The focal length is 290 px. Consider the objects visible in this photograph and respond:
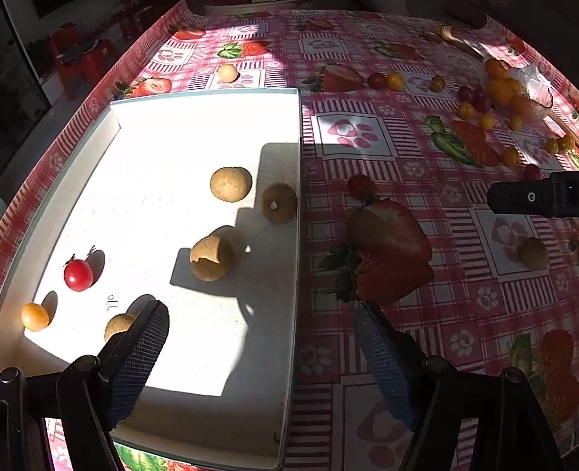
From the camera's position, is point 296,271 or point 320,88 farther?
point 320,88

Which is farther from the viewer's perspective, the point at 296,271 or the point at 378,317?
the point at 296,271

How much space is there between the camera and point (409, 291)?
17.9 centimetres

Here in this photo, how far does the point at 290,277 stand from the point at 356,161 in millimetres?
121

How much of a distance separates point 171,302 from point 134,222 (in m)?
0.078

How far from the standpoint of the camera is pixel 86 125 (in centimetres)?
25.2

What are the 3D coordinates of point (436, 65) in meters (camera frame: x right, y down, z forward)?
(0.245, -0.268, 0.373)

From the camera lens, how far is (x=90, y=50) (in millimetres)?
1314

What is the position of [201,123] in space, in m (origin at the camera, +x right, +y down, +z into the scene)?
(-0.088, -0.113, 0.273)

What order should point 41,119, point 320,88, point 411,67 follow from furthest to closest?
point 41,119 → point 411,67 → point 320,88

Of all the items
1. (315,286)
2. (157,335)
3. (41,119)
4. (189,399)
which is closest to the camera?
(157,335)

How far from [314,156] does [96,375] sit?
0.229m

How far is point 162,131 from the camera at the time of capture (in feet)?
0.885

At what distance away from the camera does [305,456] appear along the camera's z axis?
0.413 feet

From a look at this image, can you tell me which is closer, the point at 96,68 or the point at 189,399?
the point at 189,399

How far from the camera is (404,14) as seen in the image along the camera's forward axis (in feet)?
4.035

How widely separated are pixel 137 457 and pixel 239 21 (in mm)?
698

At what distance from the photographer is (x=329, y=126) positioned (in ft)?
0.891

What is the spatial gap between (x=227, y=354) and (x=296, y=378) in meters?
0.041

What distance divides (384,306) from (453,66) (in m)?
0.441

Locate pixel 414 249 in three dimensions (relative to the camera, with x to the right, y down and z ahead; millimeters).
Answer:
(89, 10, 195)

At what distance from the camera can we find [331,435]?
0.436 feet

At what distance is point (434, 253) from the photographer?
193 mm
